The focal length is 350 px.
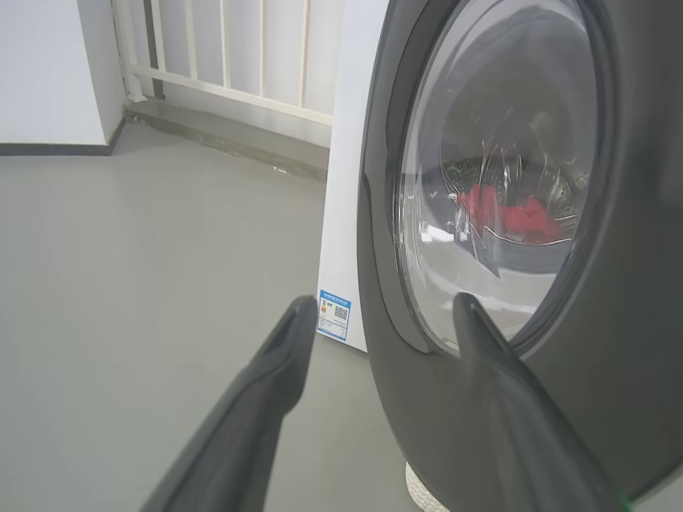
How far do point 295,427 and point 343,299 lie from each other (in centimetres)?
23.2

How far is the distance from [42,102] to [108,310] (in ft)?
2.66

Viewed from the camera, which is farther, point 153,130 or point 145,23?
point 153,130

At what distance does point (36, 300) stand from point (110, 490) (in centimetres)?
49.7

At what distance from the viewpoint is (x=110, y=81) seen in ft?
4.02

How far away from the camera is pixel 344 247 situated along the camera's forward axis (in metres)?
0.61

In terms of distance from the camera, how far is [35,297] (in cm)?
80.4

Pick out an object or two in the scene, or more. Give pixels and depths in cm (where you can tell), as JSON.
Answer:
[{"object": "door", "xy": [640, 284]}, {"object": "white railing", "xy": [225, 50], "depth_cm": 114.7}]

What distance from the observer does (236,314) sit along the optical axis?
2.665 ft

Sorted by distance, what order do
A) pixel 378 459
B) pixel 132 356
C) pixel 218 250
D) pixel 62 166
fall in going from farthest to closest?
pixel 62 166 → pixel 218 250 → pixel 132 356 → pixel 378 459

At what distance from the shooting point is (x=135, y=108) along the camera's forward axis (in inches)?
54.18

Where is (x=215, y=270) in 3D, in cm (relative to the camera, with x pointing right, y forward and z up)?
(-31.8, 93.1, -3.8)

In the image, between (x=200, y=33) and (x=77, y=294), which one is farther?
(x=200, y=33)

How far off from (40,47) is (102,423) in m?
1.09

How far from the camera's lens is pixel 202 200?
46.28 inches

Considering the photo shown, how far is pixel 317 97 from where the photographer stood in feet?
3.72

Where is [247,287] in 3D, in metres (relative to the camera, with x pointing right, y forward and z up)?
(-0.227, 0.888, -0.079)

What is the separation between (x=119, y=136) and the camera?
1.44 m
